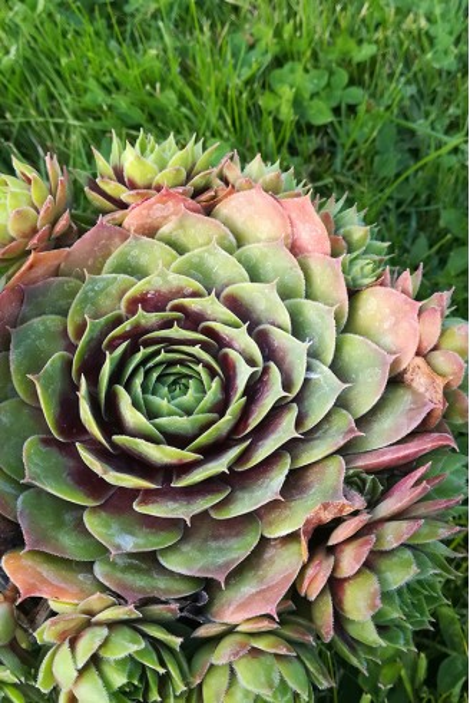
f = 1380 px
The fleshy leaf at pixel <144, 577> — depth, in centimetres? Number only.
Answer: 38.0
